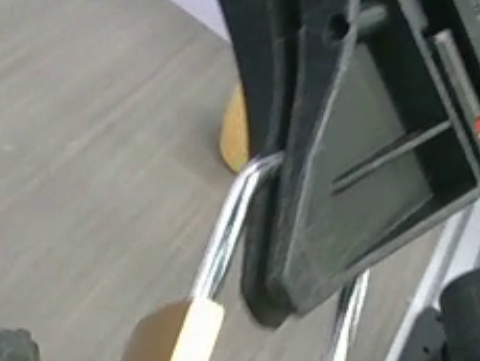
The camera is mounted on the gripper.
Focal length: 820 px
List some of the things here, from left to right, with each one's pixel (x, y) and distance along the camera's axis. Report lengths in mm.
1. metal rod: [228, 228], 207 mm
2. yellow wooden object: [234, 130], 666 mm

